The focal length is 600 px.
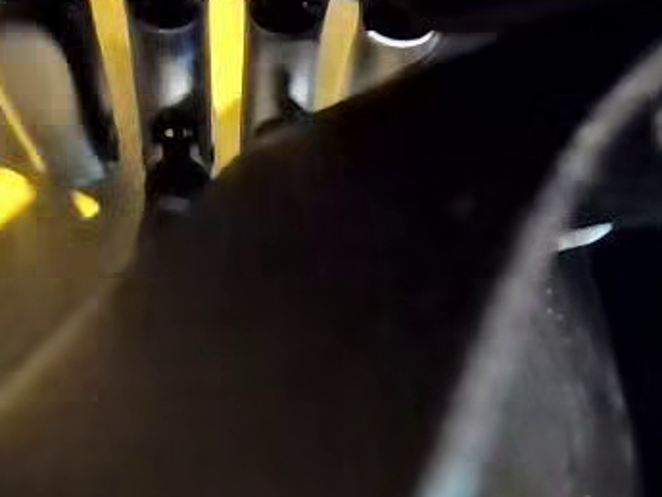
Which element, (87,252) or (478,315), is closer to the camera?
(478,315)

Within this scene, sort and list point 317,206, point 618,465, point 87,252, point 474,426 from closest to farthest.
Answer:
point 474,426
point 317,206
point 87,252
point 618,465

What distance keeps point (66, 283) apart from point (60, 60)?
38 millimetres

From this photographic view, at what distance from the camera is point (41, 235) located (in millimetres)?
94

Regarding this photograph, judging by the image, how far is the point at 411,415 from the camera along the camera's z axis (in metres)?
0.040

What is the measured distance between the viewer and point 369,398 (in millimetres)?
44

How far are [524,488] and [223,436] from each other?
0.104 metres

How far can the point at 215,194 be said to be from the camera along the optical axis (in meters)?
0.071

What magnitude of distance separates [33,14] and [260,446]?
56 millimetres

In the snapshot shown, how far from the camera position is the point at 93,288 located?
0.093 meters

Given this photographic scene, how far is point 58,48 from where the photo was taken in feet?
0.227

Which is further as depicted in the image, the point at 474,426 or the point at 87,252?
the point at 87,252

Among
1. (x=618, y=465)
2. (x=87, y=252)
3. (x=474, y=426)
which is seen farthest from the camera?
(x=618, y=465)

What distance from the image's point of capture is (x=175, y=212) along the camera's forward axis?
0.277ft

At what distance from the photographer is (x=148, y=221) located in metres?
0.087

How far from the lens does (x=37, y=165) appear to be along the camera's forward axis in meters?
0.088

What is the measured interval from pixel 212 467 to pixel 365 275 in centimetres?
2.0

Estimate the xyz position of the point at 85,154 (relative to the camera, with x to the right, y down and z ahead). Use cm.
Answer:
(-3.5, -1.4, 8.3)

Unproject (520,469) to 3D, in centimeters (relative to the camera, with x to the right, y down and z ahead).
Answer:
(4.0, 4.7, 13.4)

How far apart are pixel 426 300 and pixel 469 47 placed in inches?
1.15

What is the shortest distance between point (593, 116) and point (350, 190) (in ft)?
0.067

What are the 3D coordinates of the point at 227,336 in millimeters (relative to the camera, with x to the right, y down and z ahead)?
(-9, 8, 54)

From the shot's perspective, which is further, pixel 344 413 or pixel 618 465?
pixel 618 465
